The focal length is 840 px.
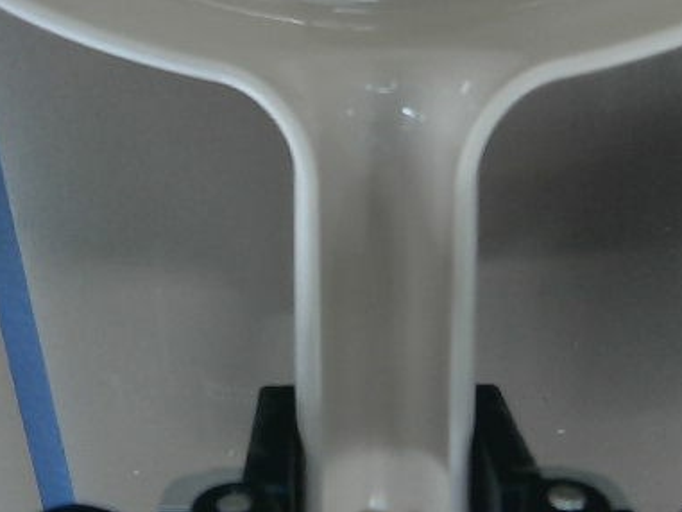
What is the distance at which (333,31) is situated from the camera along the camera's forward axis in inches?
7.03

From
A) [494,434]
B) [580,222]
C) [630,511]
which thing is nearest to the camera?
[630,511]

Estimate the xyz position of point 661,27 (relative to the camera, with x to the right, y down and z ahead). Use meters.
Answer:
(0.054, -0.039, 0.141)

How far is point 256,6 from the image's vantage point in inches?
7.24

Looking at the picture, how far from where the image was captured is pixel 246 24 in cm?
17.1

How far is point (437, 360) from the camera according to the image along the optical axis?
0.147m

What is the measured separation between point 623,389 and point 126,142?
14.4 cm

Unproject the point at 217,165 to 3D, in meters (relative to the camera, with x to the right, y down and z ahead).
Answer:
(-0.030, -0.022, 0.205)

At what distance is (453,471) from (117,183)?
11.2 cm

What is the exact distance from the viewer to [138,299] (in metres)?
0.217

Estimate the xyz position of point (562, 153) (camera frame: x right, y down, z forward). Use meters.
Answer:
(0.054, -0.025, 0.205)

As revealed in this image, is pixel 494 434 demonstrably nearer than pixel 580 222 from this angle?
Yes

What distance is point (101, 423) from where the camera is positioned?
229 mm

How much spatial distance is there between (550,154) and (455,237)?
0.236ft

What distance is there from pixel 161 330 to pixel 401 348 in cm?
9.1

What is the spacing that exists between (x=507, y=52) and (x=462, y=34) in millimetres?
38

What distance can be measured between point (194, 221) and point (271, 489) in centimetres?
10.3

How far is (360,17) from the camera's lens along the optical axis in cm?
18.6

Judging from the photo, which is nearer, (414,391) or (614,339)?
(414,391)

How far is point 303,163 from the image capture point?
140mm

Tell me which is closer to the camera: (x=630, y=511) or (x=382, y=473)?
(x=630, y=511)

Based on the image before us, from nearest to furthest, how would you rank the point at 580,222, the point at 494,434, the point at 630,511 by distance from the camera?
the point at 630,511 → the point at 494,434 → the point at 580,222

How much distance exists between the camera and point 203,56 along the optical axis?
13.8 cm
